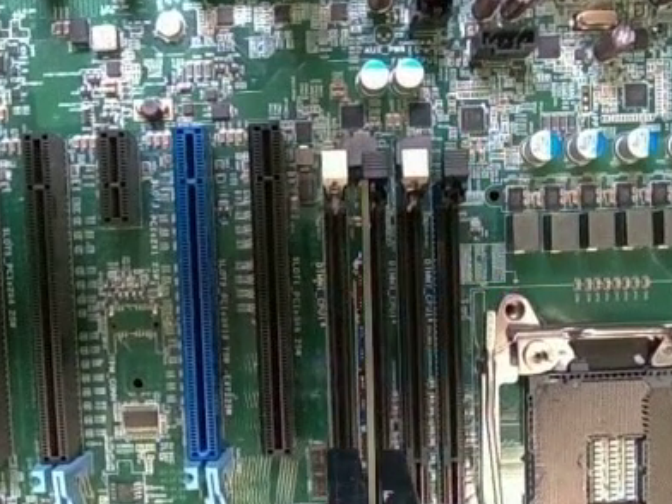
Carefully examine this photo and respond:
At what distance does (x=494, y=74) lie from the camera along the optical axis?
0.194 m

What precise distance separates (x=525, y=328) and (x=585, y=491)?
0.164 ft

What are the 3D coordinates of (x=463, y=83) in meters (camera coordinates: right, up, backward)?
(0.035, 0.047, -0.193)

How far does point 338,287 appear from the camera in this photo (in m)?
0.188

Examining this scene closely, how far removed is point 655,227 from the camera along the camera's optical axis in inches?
7.46

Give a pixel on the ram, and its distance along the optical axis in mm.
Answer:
(371, 335), 182 mm

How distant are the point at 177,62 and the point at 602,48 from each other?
0.383 ft

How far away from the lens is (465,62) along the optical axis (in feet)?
0.635

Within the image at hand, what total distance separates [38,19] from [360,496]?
155 millimetres

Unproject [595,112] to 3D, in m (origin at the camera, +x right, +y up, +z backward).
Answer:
(0.073, 0.039, -0.194)

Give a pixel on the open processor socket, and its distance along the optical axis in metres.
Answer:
(616, 451), 0.191 metres

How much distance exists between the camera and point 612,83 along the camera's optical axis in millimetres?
195

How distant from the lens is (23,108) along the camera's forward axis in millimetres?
189

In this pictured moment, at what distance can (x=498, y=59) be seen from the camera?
0.192 metres

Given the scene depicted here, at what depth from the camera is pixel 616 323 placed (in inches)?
7.58

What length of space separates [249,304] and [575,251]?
93 mm
